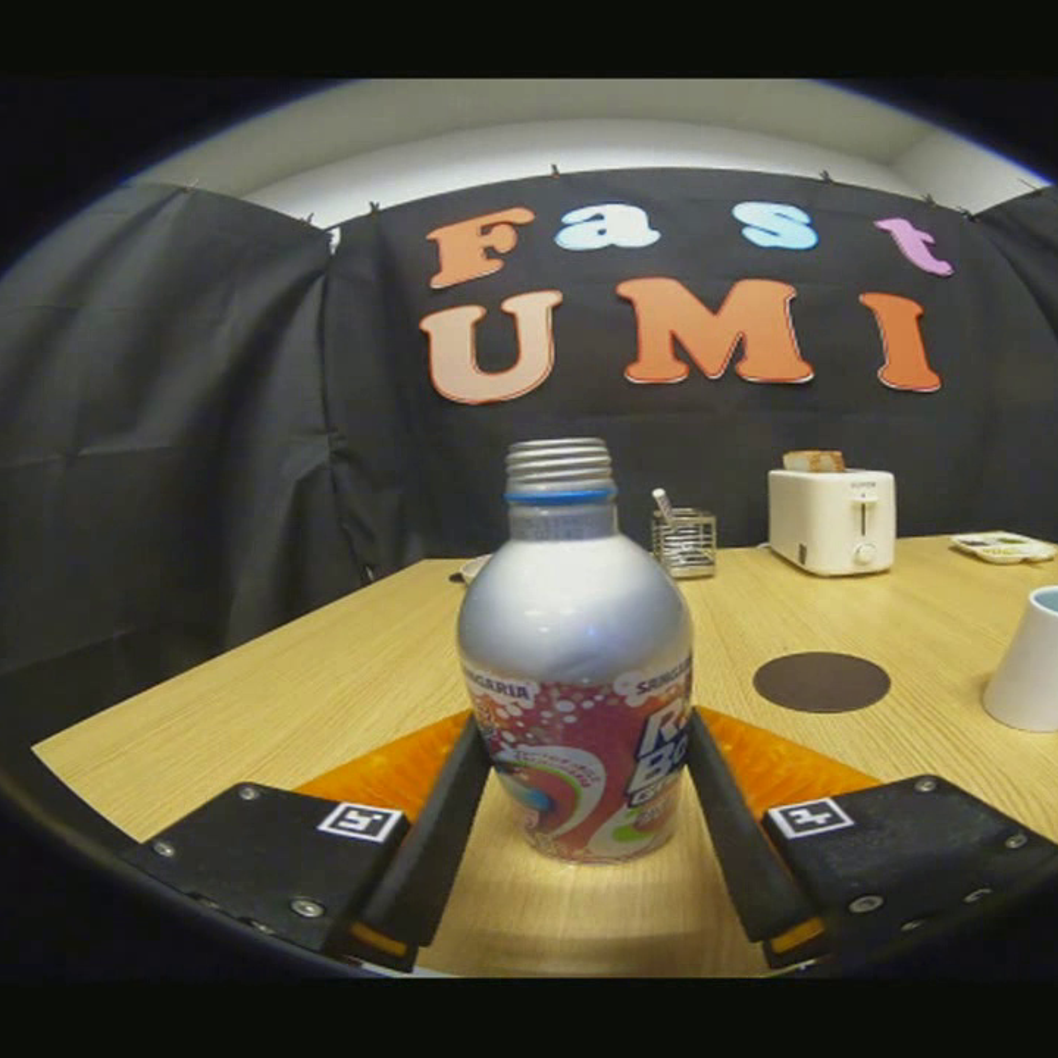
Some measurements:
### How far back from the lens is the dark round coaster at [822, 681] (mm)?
The dark round coaster at [822, 681] is at a depth of 281 mm.

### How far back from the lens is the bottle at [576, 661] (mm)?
The bottle at [576, 661] is at a depth of 105 mm.

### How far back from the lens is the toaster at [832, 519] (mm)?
The toaster at [832, 519] is at a depth of 501 mm.

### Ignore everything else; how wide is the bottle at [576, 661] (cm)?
From the image, the width of the bottle at [576, 661] is estimated at 5.9 cm.

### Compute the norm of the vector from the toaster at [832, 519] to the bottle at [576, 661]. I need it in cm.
The direct distance between the toaster at [832, 519] and the bottle at [576, 661] works out to 50.4 cm.

